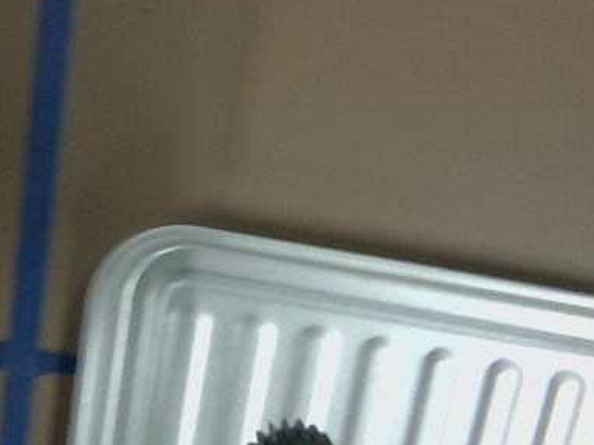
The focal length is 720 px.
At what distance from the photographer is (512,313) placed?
22.6cm

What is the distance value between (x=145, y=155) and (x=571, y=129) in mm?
127

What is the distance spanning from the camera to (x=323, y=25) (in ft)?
0.69

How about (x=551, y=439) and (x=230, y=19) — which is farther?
(x=551, y=439)

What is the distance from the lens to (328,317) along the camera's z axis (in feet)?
0.73

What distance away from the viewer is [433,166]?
0.22 metres

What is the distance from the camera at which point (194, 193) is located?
0.709ft

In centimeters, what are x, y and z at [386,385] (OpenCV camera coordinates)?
(2.8, 5.1, 22.8)

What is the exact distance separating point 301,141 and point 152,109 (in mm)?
45

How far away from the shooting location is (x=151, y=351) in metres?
0.22

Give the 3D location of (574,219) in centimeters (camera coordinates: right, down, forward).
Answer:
(8.4, -0.1, 22.6)

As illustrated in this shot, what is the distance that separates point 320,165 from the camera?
8.57 inches

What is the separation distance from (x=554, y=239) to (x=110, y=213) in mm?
135

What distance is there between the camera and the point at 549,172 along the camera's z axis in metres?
0.22

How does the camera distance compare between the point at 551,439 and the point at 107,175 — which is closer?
the point at 107,175

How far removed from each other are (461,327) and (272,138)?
8.2 cm

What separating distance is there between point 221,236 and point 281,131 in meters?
0.04

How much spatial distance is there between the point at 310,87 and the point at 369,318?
0.07m

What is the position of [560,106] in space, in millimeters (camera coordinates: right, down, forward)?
(77, -34, 220)

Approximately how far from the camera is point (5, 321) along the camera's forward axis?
0.714 feet
